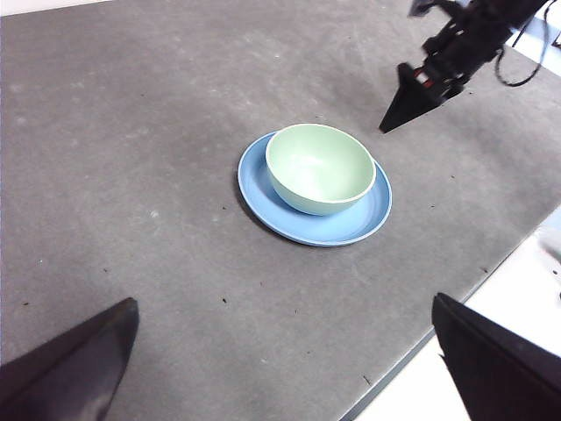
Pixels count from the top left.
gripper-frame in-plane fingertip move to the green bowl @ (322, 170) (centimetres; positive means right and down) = (4.8, 7.0)
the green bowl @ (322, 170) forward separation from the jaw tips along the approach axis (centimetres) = 43.2
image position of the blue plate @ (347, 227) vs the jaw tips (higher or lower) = higher
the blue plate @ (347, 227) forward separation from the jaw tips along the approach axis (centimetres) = 34.3
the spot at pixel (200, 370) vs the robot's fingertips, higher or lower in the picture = lower
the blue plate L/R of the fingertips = right
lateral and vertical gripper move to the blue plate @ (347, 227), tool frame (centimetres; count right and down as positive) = (7.3, 11.8)
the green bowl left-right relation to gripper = right
